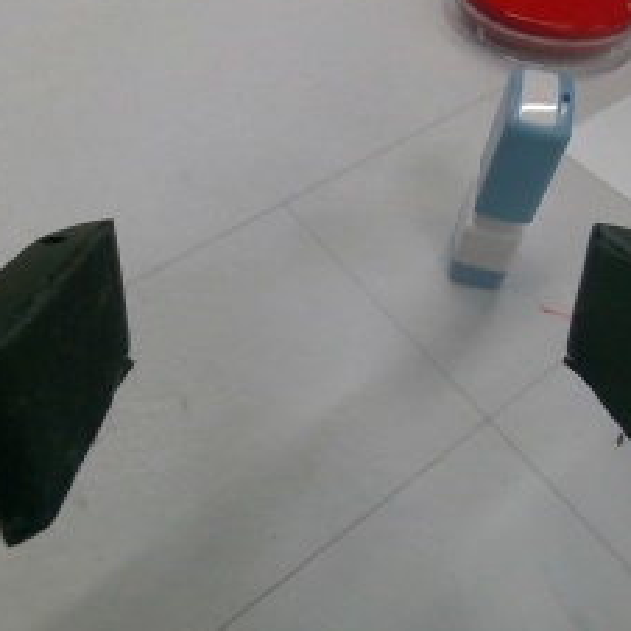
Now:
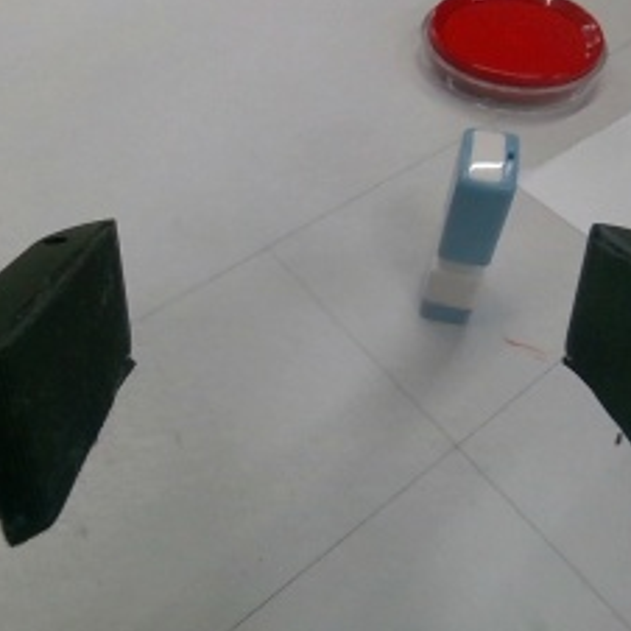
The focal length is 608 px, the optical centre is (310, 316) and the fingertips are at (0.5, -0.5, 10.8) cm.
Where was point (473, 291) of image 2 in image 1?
[511, 252]
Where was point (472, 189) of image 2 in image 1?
[522, 134]
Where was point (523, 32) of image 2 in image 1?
out of view
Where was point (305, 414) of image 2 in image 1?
[324, 381]
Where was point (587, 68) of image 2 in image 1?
out of view
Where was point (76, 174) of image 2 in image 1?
[79, 122]
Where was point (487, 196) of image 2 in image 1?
[537, 143]
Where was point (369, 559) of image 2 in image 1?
[393, 539]
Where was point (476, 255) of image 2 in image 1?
[518, 211]
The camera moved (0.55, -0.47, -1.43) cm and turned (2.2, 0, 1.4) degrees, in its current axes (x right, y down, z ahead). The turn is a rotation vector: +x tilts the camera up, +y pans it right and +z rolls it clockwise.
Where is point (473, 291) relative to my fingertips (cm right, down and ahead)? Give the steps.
Same point in image 1: (511, 252)
Lens distortion: small
Corrected for the turn = (511, 252) rotated by (-2.2, 0, -1.4) degrees = (509, 271)
Parallax in x = 509 - 473 = 36 px
Pixels from centre = 509 - 310 = 199 px
Depth = (focal length · move right - pixels from centre · move ahead) / parallax = (608 · 0.55 - 199 · (-1.43)) / 36 = (334.4 - (-284.57)) / 36 = 618.97 / 36 = 17.2 cm
Right of the camera = (x - centre x) · depth / focal length = (473 - 310) · 17.2 / 608 = 4.6 cm
Down from the camera = (y - centre y) · depth / focal length = (291 - 316) · 17.2 / 608 = -0.7 cm
Offset = (right, down, depth) - fingertips = (4.6, -0.7, 17.2) - (0.5, -0.5, 10.8) = (4.1, -0.2, 6.4) cm
Would closing now pinch that exact spot? no
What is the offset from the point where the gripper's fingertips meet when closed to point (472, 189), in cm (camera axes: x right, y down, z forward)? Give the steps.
Same point in image 1: (522, 134)
Lens distortion: small
Corrected for the turn = (522, 134) rotated by (-2.2, 0, -1.4) degrees = (516, 154)
Parallax in x = 516 - 472 = 44 px
Pixels from centre = 516 - 310 = 206 px
Depth = (focal length · move right - pixels from centre · move ahead) / parallax = (608 · 0.55 - 206 · (-1.43)) / 44 = (334.4 - (-294.58)) / 44 = 628.98 / 44 = 14.3 cm
Right of the camera = (x - centre x) · depth / focal length = (472 - 310) · 14.3 / 608 = 3.8 cm
Down from the camera = (y - centre y) · depth / focal length = (189 - 316) · 14.3 / 608 = -3.0 cm
Offset = (right, down, depth) - fingertips = (3.8, -3.0, 14.3) - (0.5, -0.5, 10.8) = (3.3, -2.5, 3.5) cm
Would closing now pinch that exact spot? no
